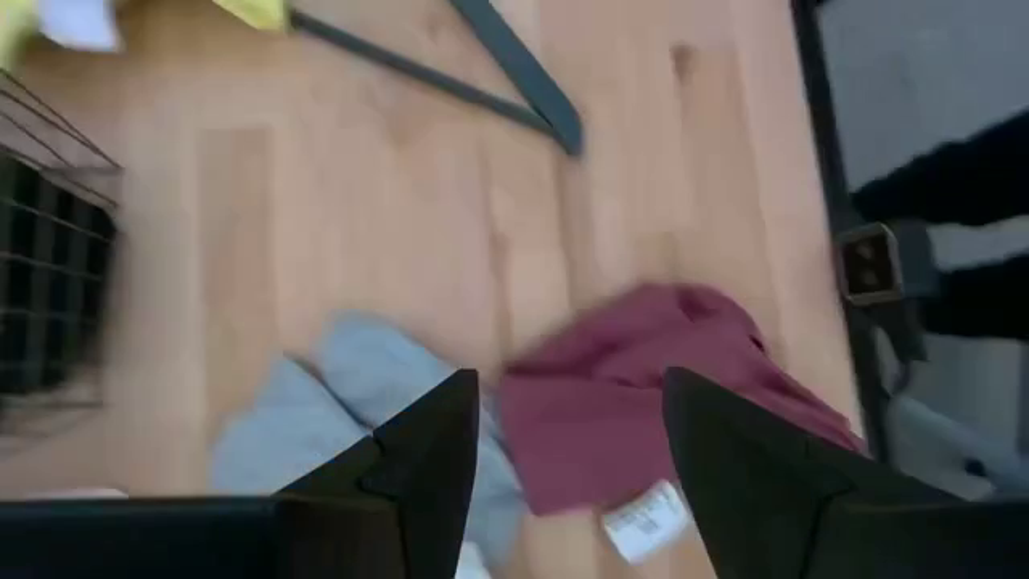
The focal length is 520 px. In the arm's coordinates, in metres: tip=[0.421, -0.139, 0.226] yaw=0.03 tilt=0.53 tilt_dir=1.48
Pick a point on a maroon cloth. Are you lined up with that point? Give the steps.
Maroon cloth: pixel (643, 404)
Spot straight below the gripper: (513, 388)
Offset right in the picture ≈ 0.077 m
Offset up in the picture ≈ -0.009 m
Picture right, in the arm's axes = (cos(yaw), sin(yaw)) = (cos(0.03), sin(0.03)) = (1.000, 0.030)
Picture up, in the arm's axes = (-sin(yaw), cos(yaw)) = (-0.030, 1.000)
Move = offset right × picture right + offset up × picture up = 0.077 × (1.000, 0.030) + (-0.009) × (-0.030, 1.000) = (0.077, -0.007) m
Target = tip + move = (0.421, -0.139) + (0.077, -0.007) = (0.498, -0.146) m
Distance to move = √(0.077² + (-0.007)²) = 0.077 m
Lined up (within 0.02 m)? 0.077 ≥ 0.02, so no
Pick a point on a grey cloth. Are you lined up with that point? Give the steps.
Grey cloth: pixel (349, 399)
Spot straight below the gripper: (513, 388)
Offset right in the picture ≈ -0.094 m
Offset up in the picture ≈ -0.006 m
Picture right, in the arm's axes = (cos(yaw), sin(yaw)) = (cos(0.03), sin(0.03)) = (1.000, 0.030)
Picture up, in the arm's axes = (-sin(yaw), cos(yaw)) = (-0.030, 1.000)
Move = offset right × picture right + offset up × picture up = -0.094 × (1.000, 0.030) + (-0.006) × (-0.030, 1.000) = (-0.094, -0.009) m
Target = tip + move = (0.421, -0.139) + (-0.094, -0.009) = (0.327, -0.148) m
Distance to move = √((-0.094)² + (-0.009)²) = 0.094 m
Lined up (within 0.02 m)? 0.094 ≥ 0.02, so no
